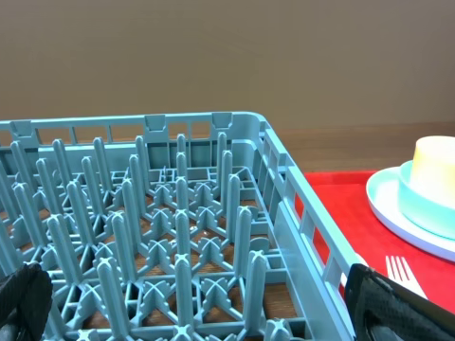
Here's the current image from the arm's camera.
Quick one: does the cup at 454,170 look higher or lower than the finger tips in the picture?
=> higher
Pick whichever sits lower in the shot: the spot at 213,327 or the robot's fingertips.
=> the spot at 213,327
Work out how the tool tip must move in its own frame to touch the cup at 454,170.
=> 26.4 centimetres to the right, then 6.5 centimetres down, then 21.1 centimetres forward
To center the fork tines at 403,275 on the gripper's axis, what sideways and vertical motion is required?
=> 20.2 centimetres to the right, then 15.2 centimetres down
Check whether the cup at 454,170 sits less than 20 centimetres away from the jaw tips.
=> no
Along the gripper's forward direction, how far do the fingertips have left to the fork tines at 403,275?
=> about 15.4 centimetres
